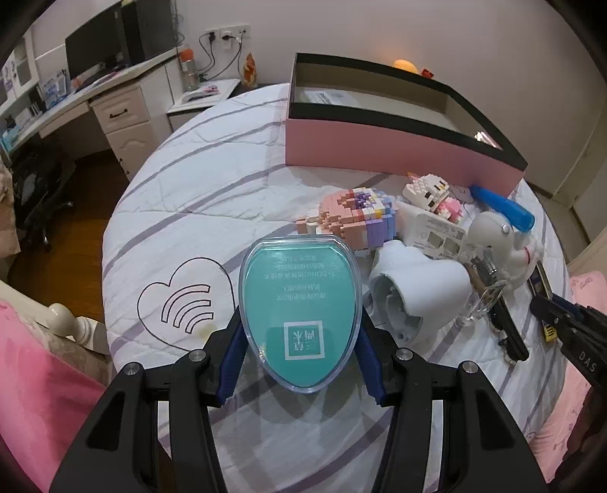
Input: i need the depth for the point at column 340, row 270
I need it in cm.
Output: 9.7 centimeters
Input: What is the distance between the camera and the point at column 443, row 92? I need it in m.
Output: 0.288 meters
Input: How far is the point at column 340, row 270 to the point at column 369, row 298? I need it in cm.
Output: 4.4 centimeters
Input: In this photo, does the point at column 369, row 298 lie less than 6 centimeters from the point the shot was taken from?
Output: no
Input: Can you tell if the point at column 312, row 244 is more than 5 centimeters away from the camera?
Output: yes
